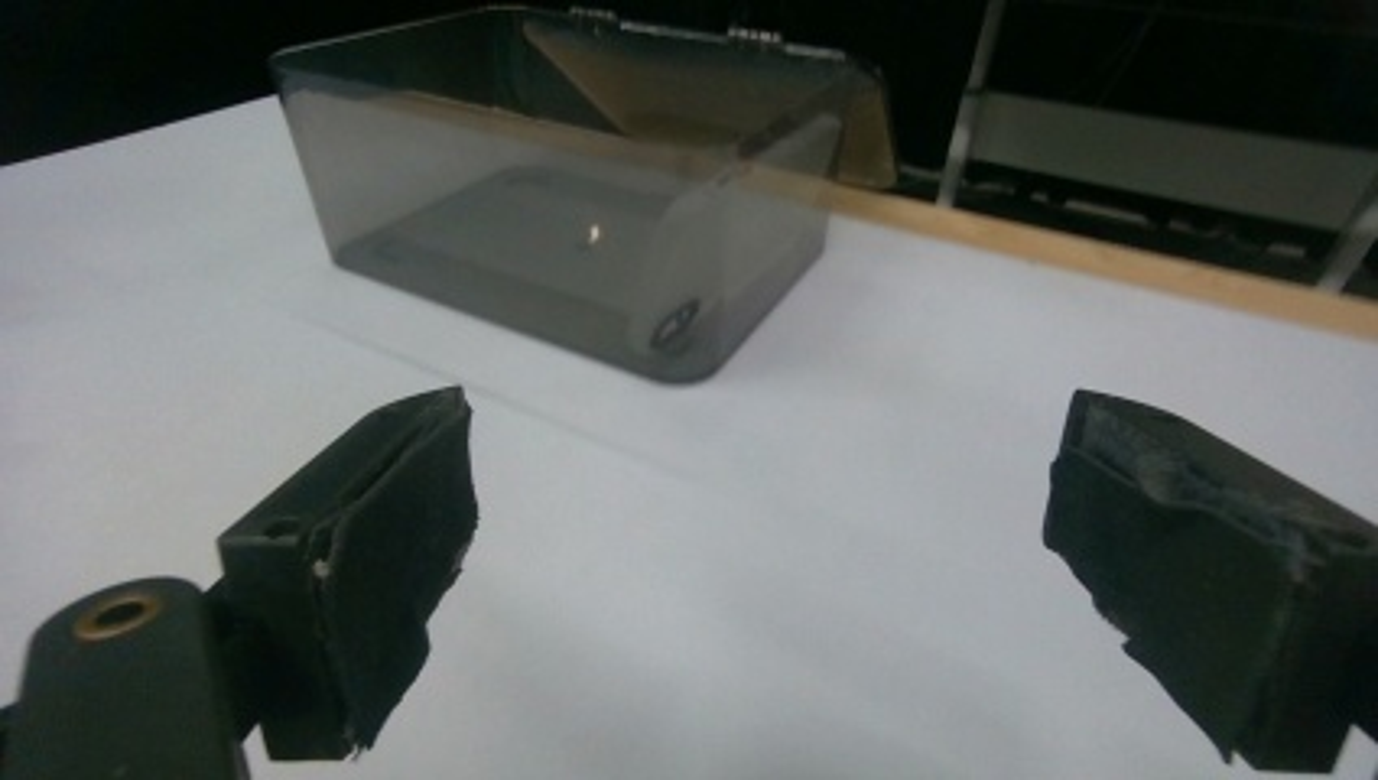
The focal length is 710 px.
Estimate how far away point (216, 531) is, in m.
0.223
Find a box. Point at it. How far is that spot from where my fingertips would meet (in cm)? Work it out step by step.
Where the fingertips would meet: at (744, 430), depth ≈ 11.2 cm
Box: at (570, 167), depth ≈ 25.2 cm
Ahead = object depth - fingertip depth = 25.2 - 11.2 = 14.0 cm
Right of the fingertips ≈ -5.1 cm
Down from the fingertips ≈ -8.6 cm
Distance = √(ahead² + right² + down²) = √(14.0² + (-5.1)² + (-8.6)²) = 17.2 cm
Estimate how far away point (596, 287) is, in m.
0.279
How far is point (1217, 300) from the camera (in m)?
0.361
